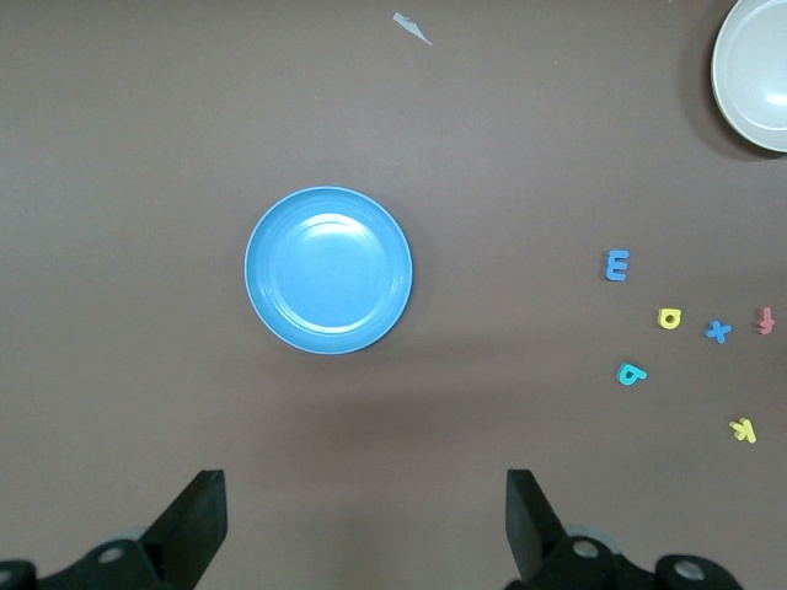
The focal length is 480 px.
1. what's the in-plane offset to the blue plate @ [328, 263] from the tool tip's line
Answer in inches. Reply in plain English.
Move 2.9 inches to the left and 2.8 inches up.
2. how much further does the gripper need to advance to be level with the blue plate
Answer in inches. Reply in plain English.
16.5 inches from the fingertips.
